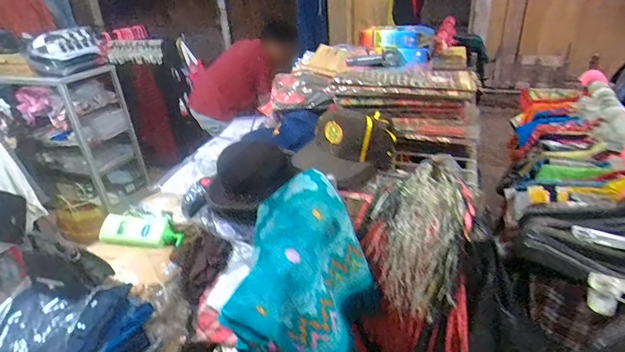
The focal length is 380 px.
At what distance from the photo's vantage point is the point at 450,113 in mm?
897

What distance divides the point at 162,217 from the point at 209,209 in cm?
16.9

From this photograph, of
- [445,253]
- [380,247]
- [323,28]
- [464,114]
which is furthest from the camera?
[323,28]

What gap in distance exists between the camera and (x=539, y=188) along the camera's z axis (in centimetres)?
98.6

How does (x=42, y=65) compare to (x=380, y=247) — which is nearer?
(x=380, y=247)

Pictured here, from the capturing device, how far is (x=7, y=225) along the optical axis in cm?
191.3

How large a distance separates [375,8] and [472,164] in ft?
3.394

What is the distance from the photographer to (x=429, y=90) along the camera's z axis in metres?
0.876

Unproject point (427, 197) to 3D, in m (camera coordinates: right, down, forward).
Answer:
(0.210, 0.038, 0.703)

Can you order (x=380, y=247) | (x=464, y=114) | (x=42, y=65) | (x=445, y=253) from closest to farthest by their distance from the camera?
(x=445, y=253) < (x=380, y=247) < (x=464, y=114) < (x=42, y=65)

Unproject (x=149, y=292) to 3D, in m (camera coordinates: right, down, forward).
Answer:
(-0.380, 0.271, 0.895)

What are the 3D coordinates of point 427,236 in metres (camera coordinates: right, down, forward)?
(0.215, 0.112, 0.722)

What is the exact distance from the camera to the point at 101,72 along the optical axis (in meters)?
2.388

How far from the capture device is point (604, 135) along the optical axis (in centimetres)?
115.3

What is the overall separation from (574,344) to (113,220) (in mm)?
1105

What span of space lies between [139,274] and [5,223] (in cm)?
146.1

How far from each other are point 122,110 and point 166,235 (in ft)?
6.103

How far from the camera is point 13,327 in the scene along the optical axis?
32.73 inches

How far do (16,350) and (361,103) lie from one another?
2.975 feet

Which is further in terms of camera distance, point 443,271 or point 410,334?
point 410,334

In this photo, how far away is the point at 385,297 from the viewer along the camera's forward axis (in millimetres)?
815

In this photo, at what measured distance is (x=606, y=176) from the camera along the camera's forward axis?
1001mm

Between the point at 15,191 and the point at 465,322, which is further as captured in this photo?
the point at 15,191
